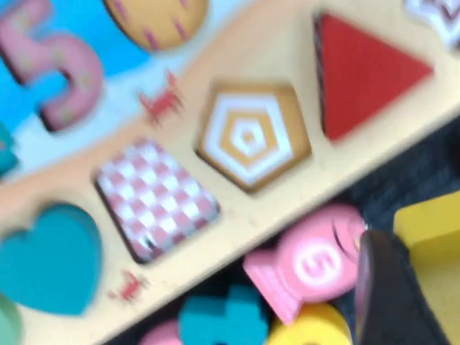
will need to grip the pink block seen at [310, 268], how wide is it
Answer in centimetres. 2.5 centimeters.
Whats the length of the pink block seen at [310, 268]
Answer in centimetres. 3.9 centimeters.
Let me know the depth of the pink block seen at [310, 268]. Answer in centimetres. 17.1 centimeters.
